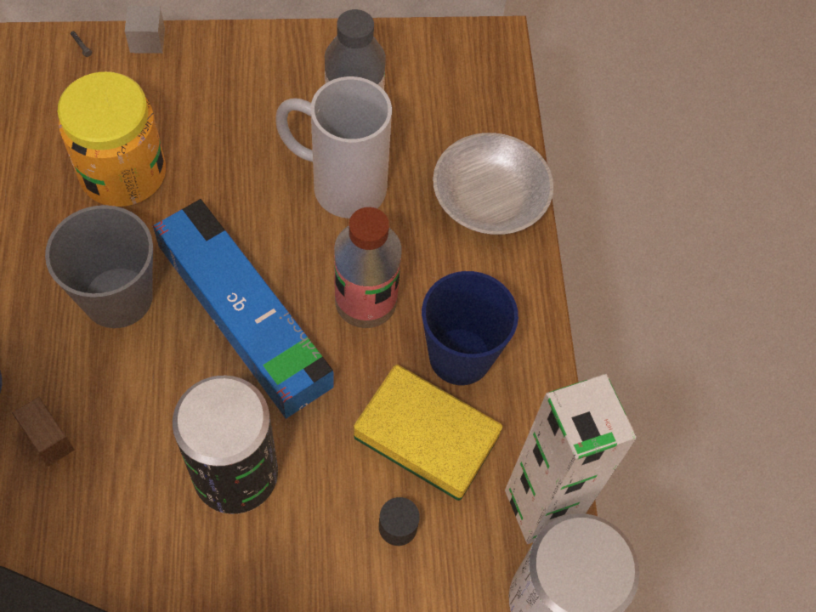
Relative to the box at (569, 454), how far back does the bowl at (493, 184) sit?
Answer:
31.2 cm.
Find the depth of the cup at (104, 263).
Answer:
92.6 cm.
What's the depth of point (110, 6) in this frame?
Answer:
123.1 cm.
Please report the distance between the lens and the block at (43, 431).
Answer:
83.7 cm.
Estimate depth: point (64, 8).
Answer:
122.9 cm.
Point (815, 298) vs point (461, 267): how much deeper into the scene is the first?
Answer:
85.5 cm.
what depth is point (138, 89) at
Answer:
90.3 cm.
